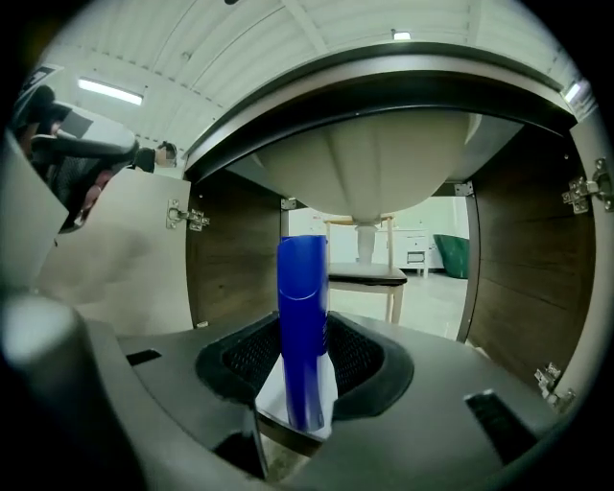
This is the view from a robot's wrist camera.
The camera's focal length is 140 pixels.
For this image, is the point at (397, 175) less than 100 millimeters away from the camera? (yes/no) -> No
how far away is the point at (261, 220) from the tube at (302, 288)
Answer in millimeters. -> 453
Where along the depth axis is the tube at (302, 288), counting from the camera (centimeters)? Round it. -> 9
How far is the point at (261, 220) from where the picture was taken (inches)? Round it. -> 20
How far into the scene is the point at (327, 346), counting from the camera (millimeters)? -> 91
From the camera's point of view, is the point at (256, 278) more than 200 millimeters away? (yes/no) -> Yes
